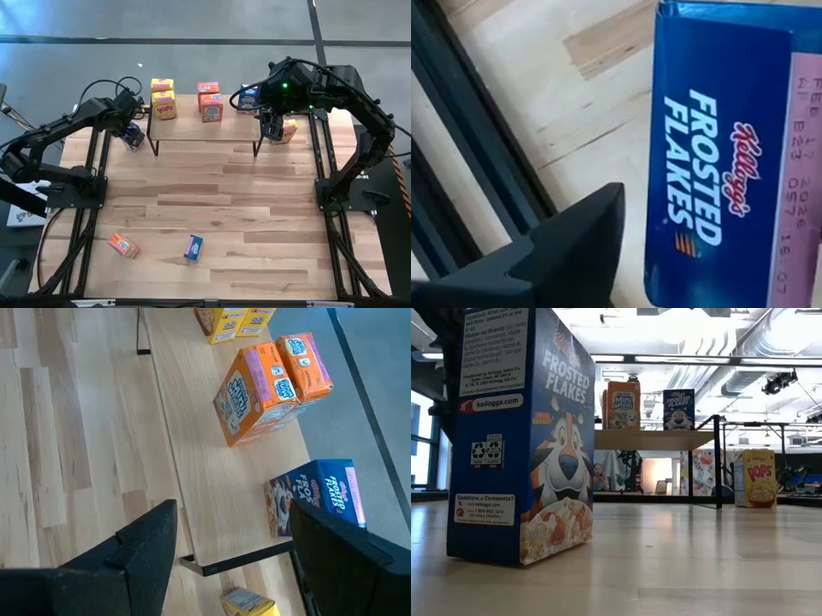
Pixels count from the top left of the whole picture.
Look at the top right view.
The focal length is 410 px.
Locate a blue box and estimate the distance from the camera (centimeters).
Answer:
(739, 159), 8.1 centimeters

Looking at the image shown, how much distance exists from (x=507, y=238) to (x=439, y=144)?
65 millimetres

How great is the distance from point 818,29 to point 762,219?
40 mm

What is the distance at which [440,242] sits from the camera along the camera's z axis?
24.0 centimetres

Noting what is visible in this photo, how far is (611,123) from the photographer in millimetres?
219

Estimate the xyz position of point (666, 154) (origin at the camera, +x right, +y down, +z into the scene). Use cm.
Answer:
(1.1, 0.0, 8.6)

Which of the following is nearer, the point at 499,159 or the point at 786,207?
the point at 786,207

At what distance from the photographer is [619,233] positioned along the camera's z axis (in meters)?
0.10

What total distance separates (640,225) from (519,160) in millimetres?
75

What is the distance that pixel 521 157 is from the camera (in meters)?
0.23

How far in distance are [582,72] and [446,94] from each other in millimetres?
71

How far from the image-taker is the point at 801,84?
0.243 feet

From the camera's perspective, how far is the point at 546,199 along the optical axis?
23.6 cm

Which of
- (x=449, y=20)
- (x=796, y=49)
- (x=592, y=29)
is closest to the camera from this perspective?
(x=796, y=49)

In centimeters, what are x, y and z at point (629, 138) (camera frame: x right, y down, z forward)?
(0.8, -0.8, 21.8)

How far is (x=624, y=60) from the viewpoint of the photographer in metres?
0.21

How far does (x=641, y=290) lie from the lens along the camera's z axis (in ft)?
0.76

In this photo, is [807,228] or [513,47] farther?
[513,47]
